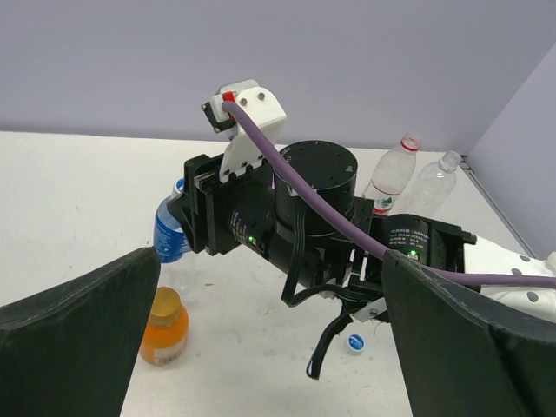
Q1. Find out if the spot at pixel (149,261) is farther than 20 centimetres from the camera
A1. Nope.

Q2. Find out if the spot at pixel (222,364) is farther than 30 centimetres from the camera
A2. Yep.

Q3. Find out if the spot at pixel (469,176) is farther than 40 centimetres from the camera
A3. Yep.

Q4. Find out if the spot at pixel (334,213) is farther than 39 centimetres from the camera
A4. Nope.

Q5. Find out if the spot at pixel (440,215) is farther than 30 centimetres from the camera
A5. Yep.

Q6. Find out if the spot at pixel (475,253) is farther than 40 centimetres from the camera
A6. Nope.

